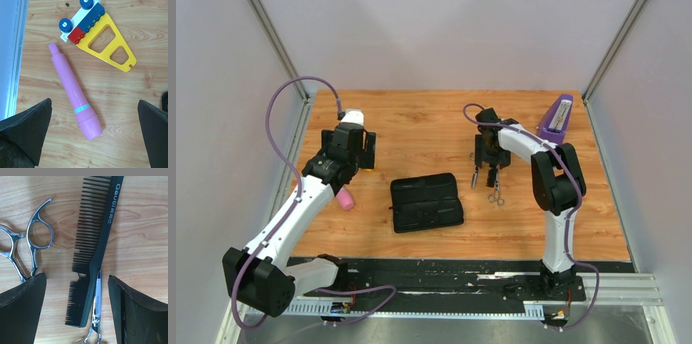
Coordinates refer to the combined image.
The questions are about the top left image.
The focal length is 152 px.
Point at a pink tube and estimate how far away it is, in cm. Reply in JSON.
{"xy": [72, 89], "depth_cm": 32.5}
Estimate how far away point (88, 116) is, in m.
0.308
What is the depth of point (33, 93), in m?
0.385
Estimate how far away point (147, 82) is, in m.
0.321
